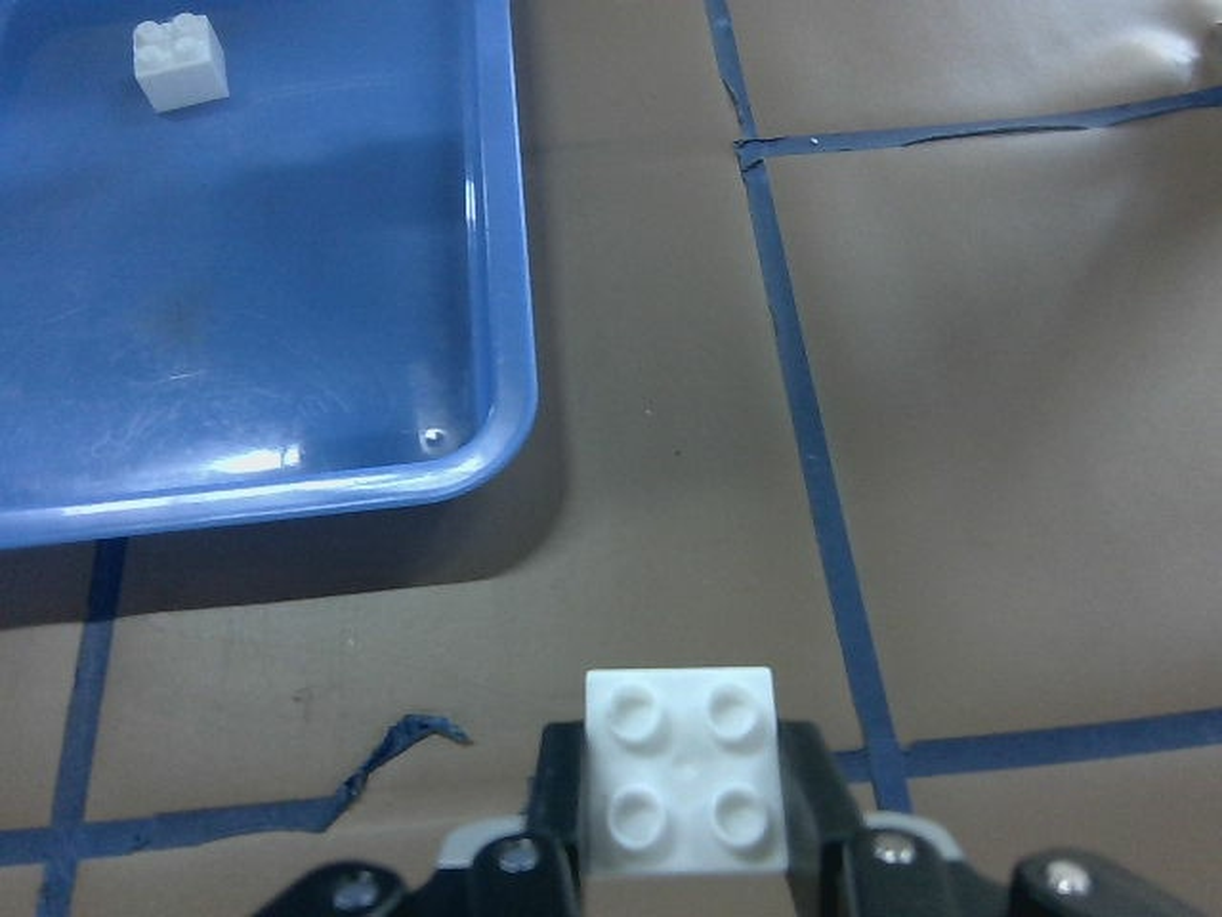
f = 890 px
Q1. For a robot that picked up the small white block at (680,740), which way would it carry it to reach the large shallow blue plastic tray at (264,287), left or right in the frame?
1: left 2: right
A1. 1

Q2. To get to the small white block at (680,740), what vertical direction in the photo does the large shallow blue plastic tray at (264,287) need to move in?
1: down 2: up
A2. 1

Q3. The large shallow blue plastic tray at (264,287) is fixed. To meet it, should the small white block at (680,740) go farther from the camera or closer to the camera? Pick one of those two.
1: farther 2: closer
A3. 1

